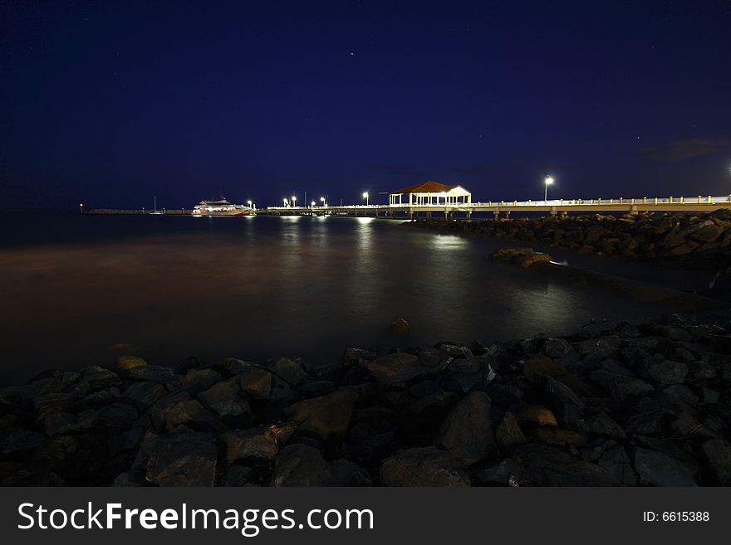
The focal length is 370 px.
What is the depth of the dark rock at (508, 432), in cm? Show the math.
Endpoints: (504, 414), (518, 444)
Physical size ~ 28.5 cm
Size in the image = sqrt((518 - 504)**2 + (444 - 414)**2) = 33 px
Distance = focal length * physical size / size in the image = 370 * 28.5 / 33 = 319.5 cm
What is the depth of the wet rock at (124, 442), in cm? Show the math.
Endpoints: (108, 446), (145, 431)
Physical size ~ 39.9 cm
Size in the image = sqrt((145 - 108)**2 + (446 - 431)**2) = 40 px
Distance = focal length * physical size / size in the image = 370 * 39.9 / 40 = 369.1 cm
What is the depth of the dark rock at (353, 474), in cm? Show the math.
Endpoints: (330, 473), (368, 473)
Physical size ~ 29.1 cm
Size in the image = 368 - 330 = 38 px
Distance = focal length * physical size / size in the image = 370 * 29.1 / 38 = 283.3 cm
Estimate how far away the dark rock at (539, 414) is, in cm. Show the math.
Endpoints: (521, 412), (558, 424)
Physical size ~ 35.9 cm
Size in the image = sqrt((558 - 521)**2 + (424 - 412)**2) = 39 px
Distance = focal length * physical size / size in the image = 370 * 35.9 / 39 = 340.6 cm
